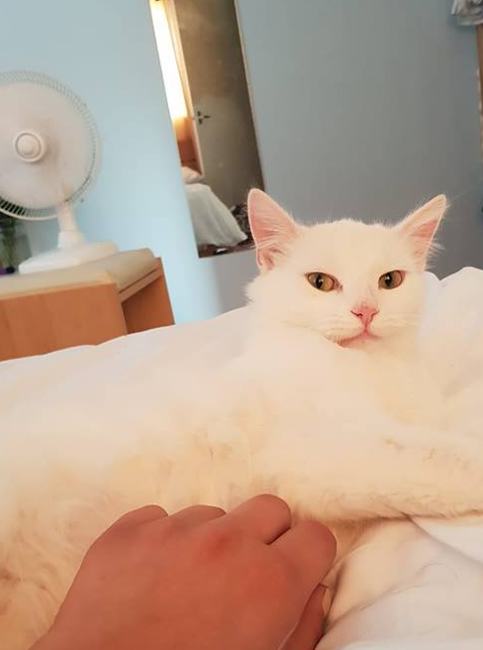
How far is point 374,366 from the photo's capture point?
88 cm

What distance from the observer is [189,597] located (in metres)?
0.48

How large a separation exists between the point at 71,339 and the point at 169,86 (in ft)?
6.71

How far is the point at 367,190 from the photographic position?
382 centimetres

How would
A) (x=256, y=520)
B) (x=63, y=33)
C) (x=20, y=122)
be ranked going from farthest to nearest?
1. (x=63, y=33)
2. (x=20, y=122)
3. (x=256, y=520)

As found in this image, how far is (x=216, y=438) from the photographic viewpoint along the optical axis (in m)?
0.75

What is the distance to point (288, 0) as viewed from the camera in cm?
359

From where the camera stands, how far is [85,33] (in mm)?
3628

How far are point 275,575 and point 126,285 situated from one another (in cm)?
198

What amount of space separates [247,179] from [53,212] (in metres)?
1.16

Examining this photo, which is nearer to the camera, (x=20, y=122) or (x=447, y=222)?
(x=20, y=122)

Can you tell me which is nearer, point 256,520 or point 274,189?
point 256,520

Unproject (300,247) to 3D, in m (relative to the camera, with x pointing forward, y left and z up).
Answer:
(1.04, -0.10, 0.13)

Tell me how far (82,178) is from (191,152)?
1.04 meters

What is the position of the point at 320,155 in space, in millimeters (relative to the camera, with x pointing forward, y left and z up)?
(3757, -485, 1029)

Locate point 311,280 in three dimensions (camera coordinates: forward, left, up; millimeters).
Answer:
(994, -115, 71)

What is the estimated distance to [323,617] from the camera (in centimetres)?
53

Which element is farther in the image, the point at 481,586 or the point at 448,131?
the point at 448,131

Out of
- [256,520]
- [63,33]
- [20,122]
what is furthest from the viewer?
[63,33]

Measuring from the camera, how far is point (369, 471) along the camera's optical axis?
0.63 meters

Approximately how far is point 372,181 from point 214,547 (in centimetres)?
358

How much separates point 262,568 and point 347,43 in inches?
147

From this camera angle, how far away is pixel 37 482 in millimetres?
726
